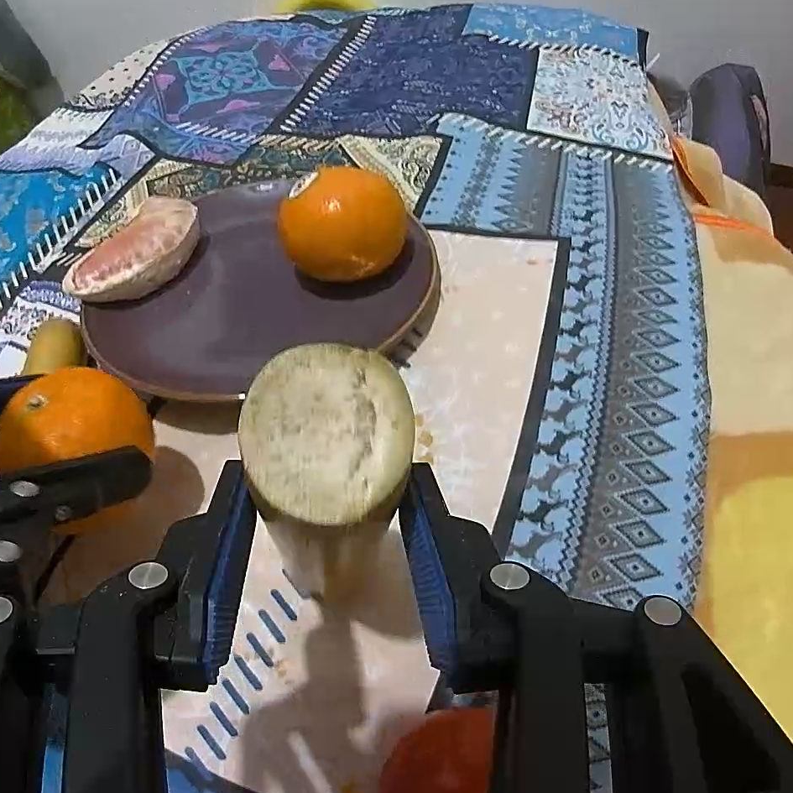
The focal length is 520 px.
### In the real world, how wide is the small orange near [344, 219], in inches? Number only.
2.6

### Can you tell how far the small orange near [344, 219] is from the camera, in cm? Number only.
24.4

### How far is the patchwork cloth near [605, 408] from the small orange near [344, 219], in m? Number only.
0.149

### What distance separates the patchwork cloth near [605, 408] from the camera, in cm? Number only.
20.1

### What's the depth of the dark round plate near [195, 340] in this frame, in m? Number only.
0.261

